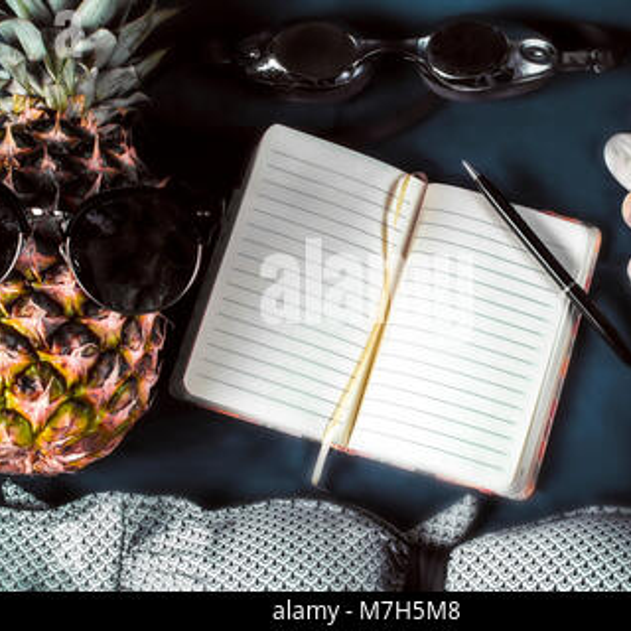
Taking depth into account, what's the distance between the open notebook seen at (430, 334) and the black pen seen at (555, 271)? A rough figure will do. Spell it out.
seven centimetres

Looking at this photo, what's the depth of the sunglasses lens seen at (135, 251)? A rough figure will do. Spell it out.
fifty-two centimetres

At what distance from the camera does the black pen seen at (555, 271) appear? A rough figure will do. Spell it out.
fifty-seven centimetres

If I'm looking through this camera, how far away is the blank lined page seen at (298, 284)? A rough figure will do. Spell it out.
fifty-seven centimetres

